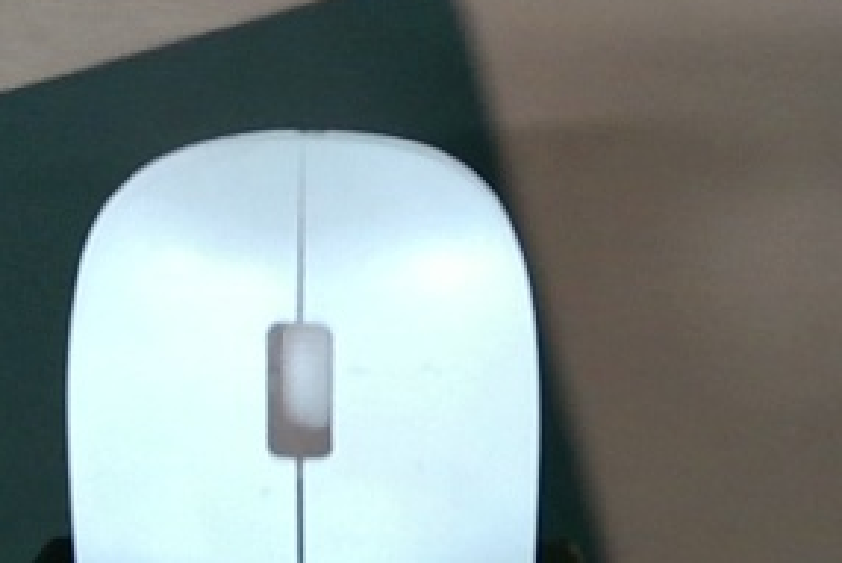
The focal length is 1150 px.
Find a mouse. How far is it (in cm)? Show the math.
Pixel: (301, 375)
Endpoints: (72, 514), (537, 514)
Span in the image = 537 - 72 = 465 px
Actual span ≈ 6.1 cm
Depth = focal length * actual span / span in the image = 1150 * 6.1 / 465 = 15.1 cm
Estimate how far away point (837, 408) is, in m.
0.22
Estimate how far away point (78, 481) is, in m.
0.15
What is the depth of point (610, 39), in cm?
21.8
